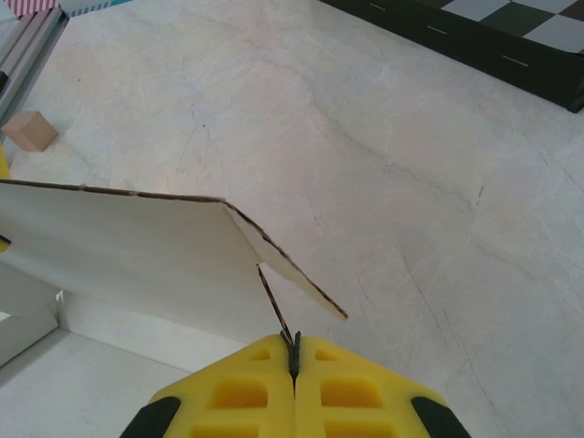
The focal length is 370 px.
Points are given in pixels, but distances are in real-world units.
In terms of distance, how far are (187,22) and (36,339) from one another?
1.431 ft

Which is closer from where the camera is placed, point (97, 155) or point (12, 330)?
point (12, 330)

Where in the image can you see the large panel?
(135,248)

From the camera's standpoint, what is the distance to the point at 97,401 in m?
0.218

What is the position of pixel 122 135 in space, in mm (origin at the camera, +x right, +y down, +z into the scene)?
(-174, -86, 375)

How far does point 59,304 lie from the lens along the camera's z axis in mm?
252

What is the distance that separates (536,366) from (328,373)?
0.172 m

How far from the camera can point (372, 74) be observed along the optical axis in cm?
35.4

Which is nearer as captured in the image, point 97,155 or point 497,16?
point 497,16

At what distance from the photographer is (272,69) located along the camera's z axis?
0.392m

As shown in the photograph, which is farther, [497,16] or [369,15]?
[369,15]

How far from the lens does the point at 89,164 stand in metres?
0.357

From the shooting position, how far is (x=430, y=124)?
301mm

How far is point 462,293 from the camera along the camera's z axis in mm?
215

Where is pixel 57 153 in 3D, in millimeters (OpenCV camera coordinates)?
(-243, -67, 377)

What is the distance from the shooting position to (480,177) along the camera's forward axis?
10.28 inches

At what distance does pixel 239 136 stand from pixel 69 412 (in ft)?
0.797

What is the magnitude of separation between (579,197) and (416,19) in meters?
0.221
